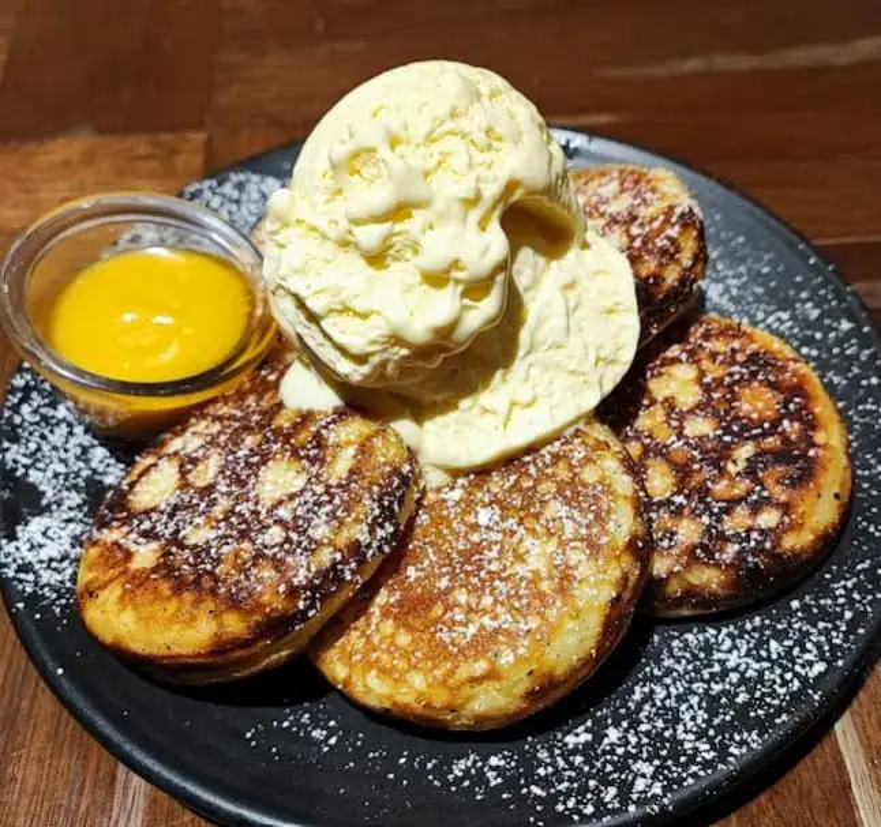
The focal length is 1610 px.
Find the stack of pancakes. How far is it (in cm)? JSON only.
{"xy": [487, 537], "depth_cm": 35.8}
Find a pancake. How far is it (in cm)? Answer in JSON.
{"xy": [243, 534], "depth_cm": 35.8}
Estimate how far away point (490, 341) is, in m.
0.37
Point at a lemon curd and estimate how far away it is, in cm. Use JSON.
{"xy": [150, 314], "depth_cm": 42.2}
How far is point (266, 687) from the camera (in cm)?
36.5
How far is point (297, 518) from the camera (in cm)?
35.6
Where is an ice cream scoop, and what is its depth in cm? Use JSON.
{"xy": [449, 266], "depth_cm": 34.1}
